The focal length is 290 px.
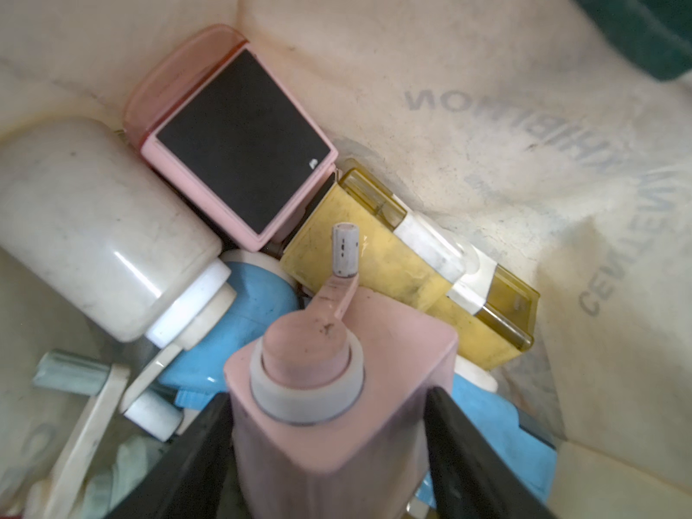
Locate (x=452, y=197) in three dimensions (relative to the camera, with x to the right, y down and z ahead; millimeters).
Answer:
(59, -33, 169)

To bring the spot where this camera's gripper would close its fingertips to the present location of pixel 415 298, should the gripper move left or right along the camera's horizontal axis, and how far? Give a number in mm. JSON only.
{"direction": "right", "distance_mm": 43}

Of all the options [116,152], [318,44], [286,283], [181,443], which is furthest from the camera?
[286,283]

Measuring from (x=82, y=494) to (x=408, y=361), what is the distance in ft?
0.412

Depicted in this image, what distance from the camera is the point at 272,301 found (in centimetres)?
13.5

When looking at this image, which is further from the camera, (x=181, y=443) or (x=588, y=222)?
(x=588, y=222)

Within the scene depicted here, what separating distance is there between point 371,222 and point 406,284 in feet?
0.117

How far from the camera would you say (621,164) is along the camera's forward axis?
0.392 ft

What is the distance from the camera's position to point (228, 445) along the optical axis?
3.31 inches

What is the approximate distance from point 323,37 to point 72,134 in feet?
0.312

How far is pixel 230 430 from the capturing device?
0.278 feet

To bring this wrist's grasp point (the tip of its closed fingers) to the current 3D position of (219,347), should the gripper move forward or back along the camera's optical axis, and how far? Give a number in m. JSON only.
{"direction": "forward", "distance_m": 0.024}

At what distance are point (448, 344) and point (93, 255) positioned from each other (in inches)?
4.71

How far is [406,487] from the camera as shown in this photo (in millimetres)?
98

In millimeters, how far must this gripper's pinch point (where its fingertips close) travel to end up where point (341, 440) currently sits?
28

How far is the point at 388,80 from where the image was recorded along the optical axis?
0.406 ft

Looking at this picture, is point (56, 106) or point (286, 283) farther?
point (286, 283)

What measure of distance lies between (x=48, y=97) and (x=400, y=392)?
0.441 feet

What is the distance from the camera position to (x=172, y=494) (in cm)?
5.6

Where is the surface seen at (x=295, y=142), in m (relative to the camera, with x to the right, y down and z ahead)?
(-0.021, -0.044, 0.115)

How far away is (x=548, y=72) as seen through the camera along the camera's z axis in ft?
0.318

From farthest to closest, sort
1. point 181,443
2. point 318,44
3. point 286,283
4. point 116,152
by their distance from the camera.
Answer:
point 286,283 > point 318,44 > point 116,152 > point 181,443

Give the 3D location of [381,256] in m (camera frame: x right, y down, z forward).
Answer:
(0.017, -0.002, 0.148)

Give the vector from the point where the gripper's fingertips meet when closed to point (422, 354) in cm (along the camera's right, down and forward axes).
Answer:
(3.2, -1.9, 0.2)

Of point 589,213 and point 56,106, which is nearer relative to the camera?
point 56,106

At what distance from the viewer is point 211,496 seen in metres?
0.074

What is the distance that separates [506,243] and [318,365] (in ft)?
0.540
